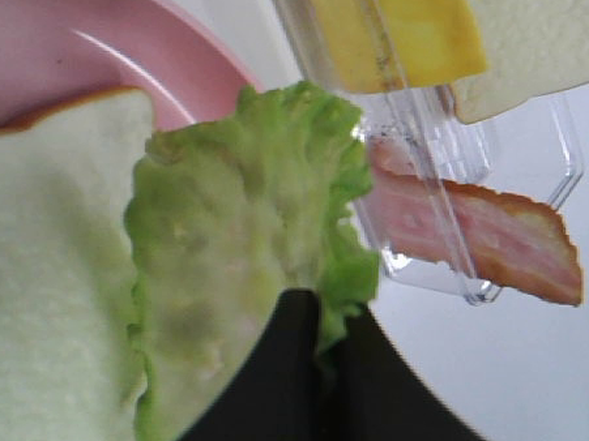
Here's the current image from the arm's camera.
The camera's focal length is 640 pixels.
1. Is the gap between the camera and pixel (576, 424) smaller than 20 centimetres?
No
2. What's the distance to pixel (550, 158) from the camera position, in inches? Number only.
14.1
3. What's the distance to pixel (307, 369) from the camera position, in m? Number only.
0.091
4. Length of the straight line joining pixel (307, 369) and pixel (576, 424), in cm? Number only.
42.5
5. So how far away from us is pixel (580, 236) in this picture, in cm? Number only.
47.1
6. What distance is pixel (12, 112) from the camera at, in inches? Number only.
7.1
